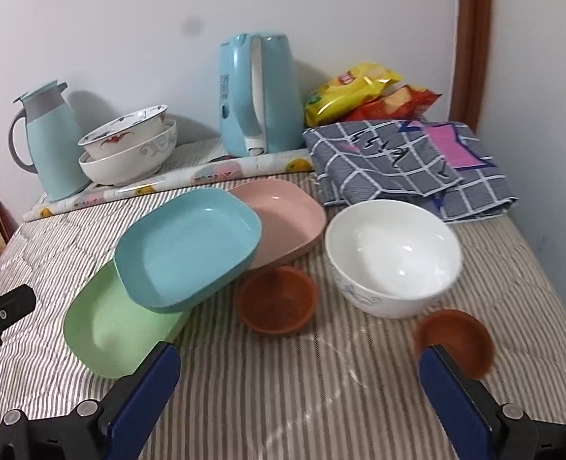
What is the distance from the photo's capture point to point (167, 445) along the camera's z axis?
18.5 centimetres

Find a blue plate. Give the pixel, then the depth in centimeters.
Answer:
(188, 254), 29.3 centimeters

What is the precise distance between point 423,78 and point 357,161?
37.4cm

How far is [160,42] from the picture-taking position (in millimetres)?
473

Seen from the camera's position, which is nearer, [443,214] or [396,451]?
[396,451]

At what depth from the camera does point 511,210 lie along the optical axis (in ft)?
1.532

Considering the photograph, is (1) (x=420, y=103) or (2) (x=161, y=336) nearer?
(2) (x=161, y=336)

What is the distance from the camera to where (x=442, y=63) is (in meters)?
0.516

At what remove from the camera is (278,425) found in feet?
0.641

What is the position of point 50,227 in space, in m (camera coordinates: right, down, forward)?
(-0.438, -0.019, 0.449)

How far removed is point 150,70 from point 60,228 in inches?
13.51

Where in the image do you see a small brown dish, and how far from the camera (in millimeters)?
[276,301], 277 millimeters

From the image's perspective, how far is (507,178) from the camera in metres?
0.470

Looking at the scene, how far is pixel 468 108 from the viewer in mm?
539

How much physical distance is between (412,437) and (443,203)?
28.5 cm

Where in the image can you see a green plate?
(116, 325)

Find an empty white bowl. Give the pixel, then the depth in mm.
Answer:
(393, 258), 284 mm

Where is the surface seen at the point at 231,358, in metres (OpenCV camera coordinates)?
(-0.046, 0.110, 0.244)

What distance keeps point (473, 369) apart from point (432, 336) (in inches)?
1.81

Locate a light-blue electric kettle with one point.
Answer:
[257,91]

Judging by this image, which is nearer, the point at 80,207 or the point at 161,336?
the point at 161,336

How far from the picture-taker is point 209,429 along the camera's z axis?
0.196 metres

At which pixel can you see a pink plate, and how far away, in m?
[289, 219], 0.374 m
